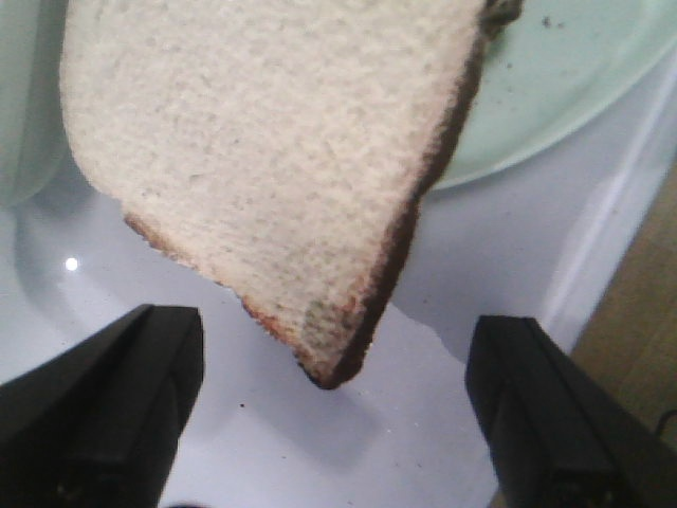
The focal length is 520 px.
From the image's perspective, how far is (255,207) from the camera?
0.478 feet

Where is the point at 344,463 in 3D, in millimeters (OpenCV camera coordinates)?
(2, 86, 193)

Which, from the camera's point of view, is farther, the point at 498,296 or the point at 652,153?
the point at 498,296

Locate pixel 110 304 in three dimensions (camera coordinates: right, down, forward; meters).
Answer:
(-0.110, 0.035, 0.251)

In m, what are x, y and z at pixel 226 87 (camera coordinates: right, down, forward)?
(-0.032, -0.041, 0.148)

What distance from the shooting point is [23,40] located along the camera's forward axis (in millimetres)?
178

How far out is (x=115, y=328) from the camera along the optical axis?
97 mm

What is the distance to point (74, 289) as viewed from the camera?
0.265 metres

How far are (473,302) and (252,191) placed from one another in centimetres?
7.5

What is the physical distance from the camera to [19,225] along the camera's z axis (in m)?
0.287

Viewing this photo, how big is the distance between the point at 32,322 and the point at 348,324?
240 mm

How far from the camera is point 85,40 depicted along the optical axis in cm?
17.5

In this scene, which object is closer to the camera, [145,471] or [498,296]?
[145,471]

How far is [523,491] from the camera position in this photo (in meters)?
0.080

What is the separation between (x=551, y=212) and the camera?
14.3cm

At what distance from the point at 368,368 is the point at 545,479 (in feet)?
0.364

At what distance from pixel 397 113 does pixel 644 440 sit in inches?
3.09

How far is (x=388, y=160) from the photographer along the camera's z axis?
0.397 ft

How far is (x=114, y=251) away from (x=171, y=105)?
0.112 metres

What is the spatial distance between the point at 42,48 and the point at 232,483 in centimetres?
18.8

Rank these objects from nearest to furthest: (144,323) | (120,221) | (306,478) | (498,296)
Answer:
1. (144,323)
2. (498,296)
3. (306,478)
4. (120,221)

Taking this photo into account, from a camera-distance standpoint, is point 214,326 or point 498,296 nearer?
point 498,296

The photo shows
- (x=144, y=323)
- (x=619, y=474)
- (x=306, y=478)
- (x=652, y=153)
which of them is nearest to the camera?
(x=619, y=474)
